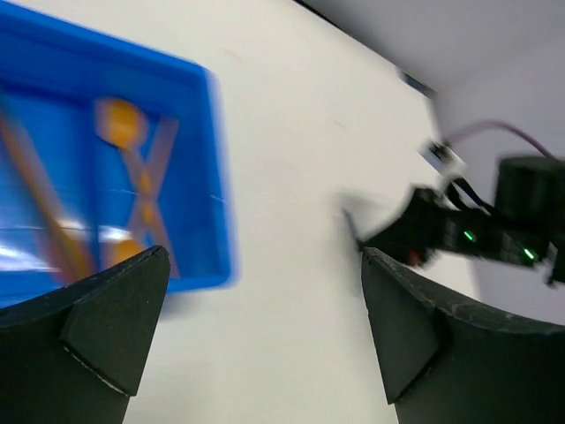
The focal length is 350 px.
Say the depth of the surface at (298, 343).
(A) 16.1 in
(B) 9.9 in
(A)

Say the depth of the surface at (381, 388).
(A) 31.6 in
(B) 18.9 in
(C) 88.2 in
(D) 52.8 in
(B)

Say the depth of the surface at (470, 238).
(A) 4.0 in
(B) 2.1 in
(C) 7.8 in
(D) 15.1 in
(D)

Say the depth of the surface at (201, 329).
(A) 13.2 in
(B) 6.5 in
(A)

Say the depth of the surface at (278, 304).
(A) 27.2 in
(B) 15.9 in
(B)

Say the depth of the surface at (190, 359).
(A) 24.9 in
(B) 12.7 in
(B)

